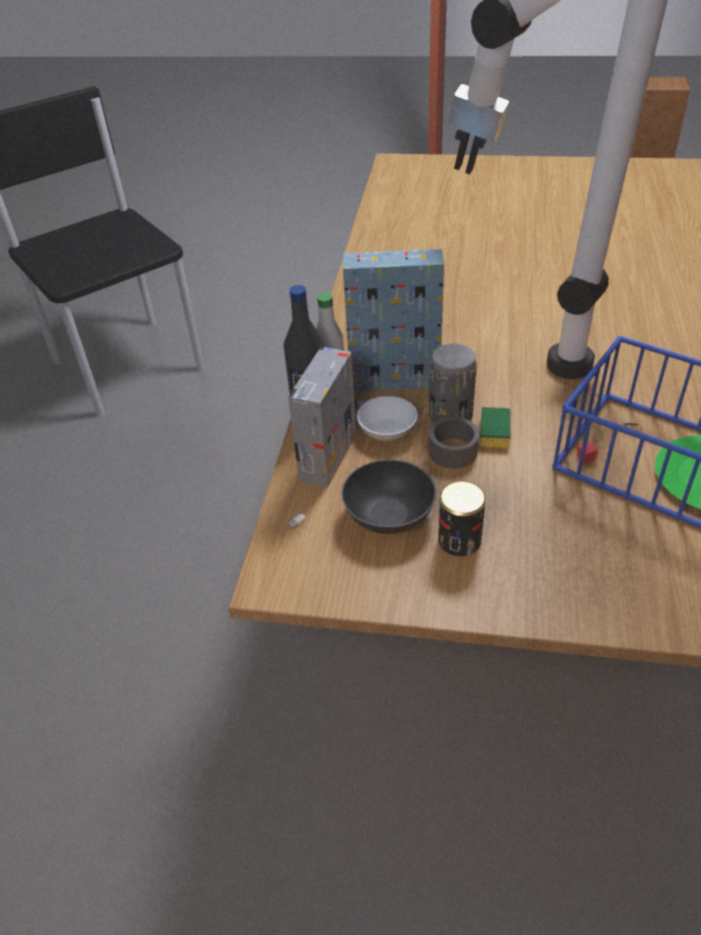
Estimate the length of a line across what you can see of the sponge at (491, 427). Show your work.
Actual size ≈ 5.7 cm
Endpoints: (480, 427), (510, 427)
Size in pixels = 510 - 480 = 30 px
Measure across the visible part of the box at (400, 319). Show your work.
Actual size ≈ 18.7 cm
Endpoints: (346, 322), (441, 318)
Size in pixels = √((441 - 346)² + (322 - 318)²) = 95 px
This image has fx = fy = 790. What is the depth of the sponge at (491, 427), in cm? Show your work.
Depth = focal length · actual size / size in pixels = 790 · 5.7 / 30 = 150.1 cm
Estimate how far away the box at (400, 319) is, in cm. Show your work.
Depth = focal length · actual size / size in pixels = 790 · 18.7 / 95 = 155.5 cm
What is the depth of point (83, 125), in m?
2.47
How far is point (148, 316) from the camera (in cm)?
297.8
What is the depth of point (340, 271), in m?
2.04
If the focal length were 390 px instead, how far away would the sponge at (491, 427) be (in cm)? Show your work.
Depth = focal length · actual size / size in pixels = 390 · 5.7 / 30 = 74.1 cm
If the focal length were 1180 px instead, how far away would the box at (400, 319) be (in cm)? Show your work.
Depth = focal length · actual size / size in pixels = 1180 · 18.7 / 95 = 232.3 cm
